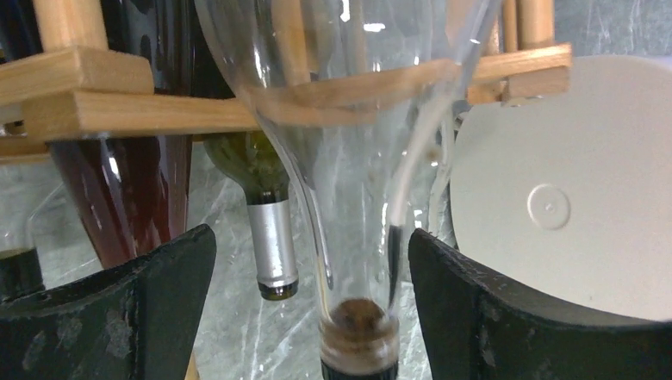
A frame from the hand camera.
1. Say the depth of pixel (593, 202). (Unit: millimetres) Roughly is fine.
around 264 millimeters
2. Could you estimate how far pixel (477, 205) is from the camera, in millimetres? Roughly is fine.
around 369 millimeters
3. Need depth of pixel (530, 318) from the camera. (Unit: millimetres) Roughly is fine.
around 62 millimeters
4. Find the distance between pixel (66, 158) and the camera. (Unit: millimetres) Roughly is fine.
around 145 millimeters
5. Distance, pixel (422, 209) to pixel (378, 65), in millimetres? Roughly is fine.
around 322 millimeters
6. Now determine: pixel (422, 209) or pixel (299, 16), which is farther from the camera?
pixel (422, 209)
